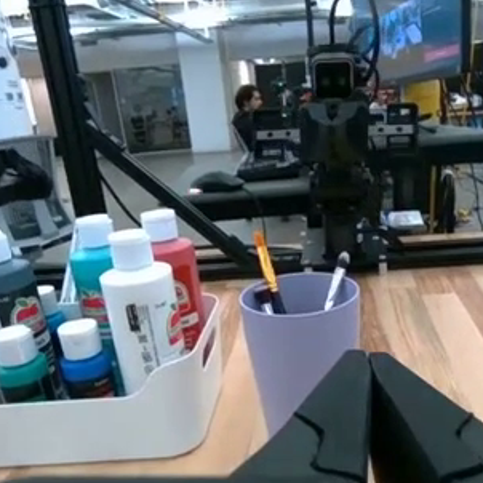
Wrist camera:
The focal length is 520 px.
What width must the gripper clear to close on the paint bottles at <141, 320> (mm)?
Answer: 47 mm.
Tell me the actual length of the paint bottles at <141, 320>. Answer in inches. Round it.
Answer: 4 in.
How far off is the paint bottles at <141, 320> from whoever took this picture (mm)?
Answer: 356 mm.
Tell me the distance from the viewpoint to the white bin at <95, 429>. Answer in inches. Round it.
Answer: 15 in.
